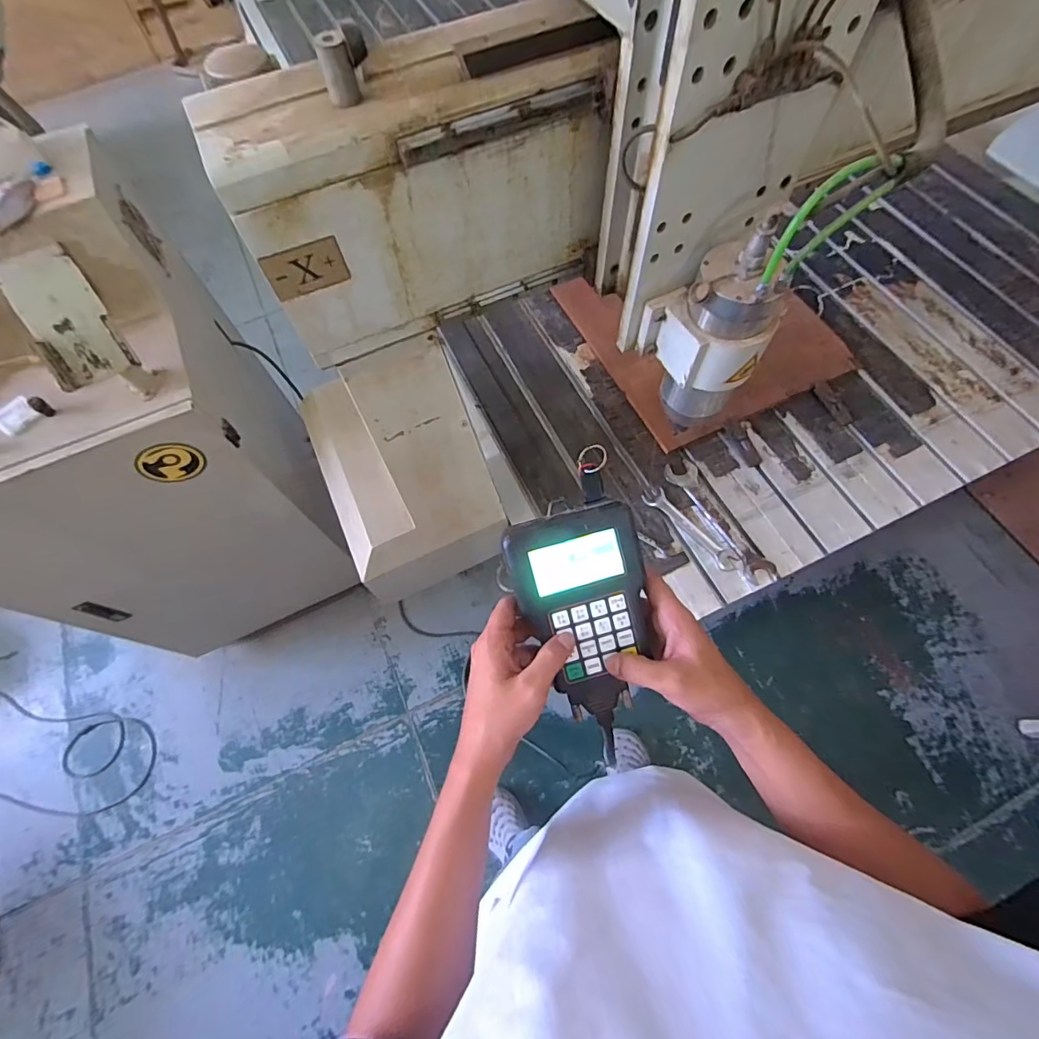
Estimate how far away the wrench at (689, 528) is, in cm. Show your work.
Opposite edges: (646, 493), (738, 568)
True size parallel to the image plane ~ 20.2 cm
Apparent size = sqrt((738 - 646)**2 + (568 - 493)**2) = 119 px
Focal length ~ 490 px
Distance = focal length * true size / apparent size = 490 * 20.2 / 119 = 83.2 cm
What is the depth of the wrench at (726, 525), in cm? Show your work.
Opposite edges: (677, 456), (774, 579)
True size parallel to the image plane ~ 26.9 cm
Apparent size = sqrt((774 - 677)**2 + (579 - 456)**2) = 157 px
Distance = focal length * true size / apparent size = 490 * 26.9 / 157 = 84.0 cm
